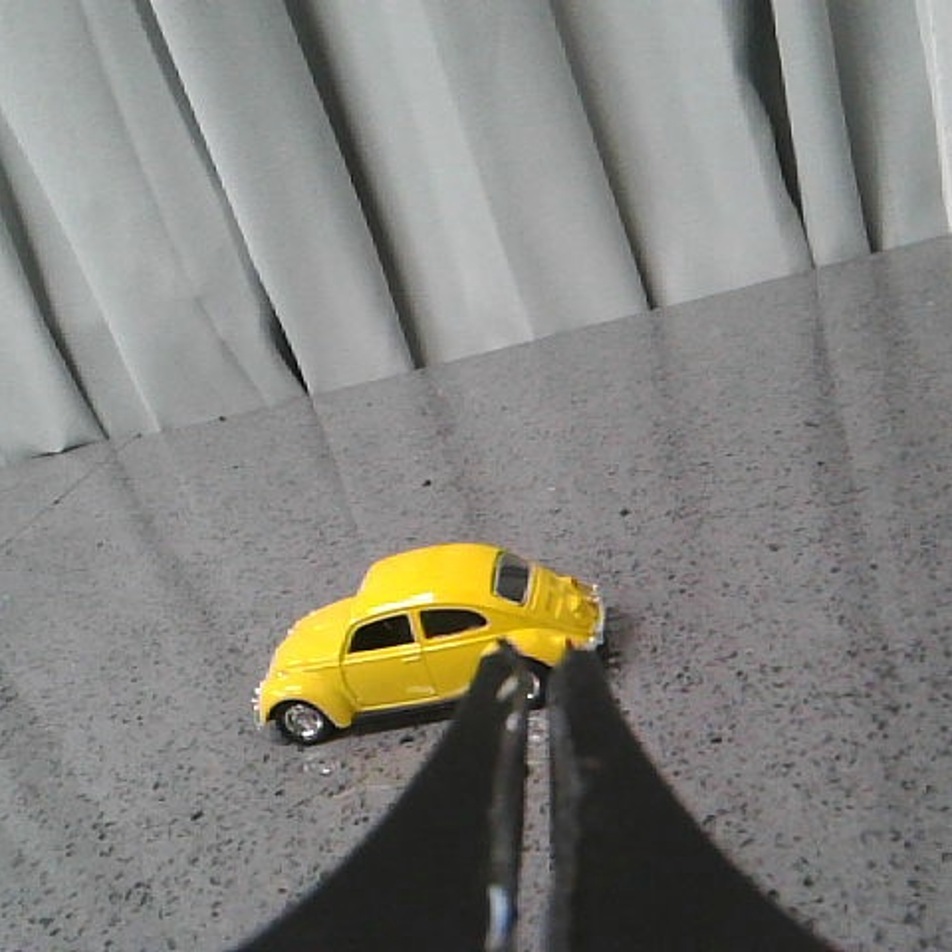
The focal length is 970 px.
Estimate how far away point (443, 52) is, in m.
0.577
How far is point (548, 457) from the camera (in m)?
0.463
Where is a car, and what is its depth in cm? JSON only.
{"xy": [401, 645], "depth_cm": 28.6}
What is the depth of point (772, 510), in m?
0.353
